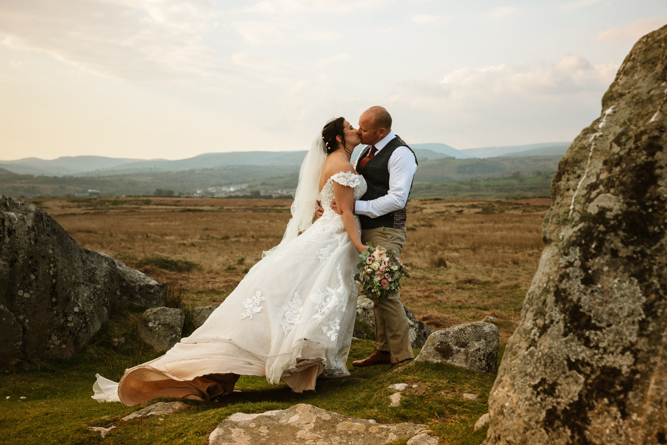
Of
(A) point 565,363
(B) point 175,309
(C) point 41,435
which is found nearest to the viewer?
(A) point 565,363

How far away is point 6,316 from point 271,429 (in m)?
4.44

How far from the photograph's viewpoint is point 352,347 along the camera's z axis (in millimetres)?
7242

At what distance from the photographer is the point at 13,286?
5738 mm

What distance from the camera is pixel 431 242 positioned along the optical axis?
78.2 ft

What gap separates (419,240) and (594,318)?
74.9 ft

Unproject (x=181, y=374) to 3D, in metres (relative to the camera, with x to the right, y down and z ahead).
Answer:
(-1.60, 1.59, 4.52)

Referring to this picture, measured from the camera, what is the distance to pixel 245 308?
16.0ft

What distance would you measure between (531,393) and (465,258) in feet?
58.4

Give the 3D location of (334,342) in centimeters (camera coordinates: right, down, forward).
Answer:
(2, 133, 479)

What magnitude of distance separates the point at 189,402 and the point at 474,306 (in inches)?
368

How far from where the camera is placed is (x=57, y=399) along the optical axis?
520cm

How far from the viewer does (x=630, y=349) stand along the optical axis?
2.07m

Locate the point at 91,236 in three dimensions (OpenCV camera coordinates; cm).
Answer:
(-1360, 78, 2416)

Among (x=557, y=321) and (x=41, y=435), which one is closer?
(x=557, y=321)

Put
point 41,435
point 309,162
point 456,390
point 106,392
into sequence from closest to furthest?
point 41,435 → point 456,390 → point 106,392 → point 309,162

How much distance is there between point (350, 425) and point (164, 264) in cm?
1322

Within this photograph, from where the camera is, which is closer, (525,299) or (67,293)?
(525,299)

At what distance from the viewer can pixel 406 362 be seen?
5.39 metres

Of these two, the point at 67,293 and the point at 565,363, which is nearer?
the point at 565,363

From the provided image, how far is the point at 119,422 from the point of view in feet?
12.2

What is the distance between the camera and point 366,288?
17.3 ft

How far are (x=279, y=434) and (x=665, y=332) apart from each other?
2594 millimetres
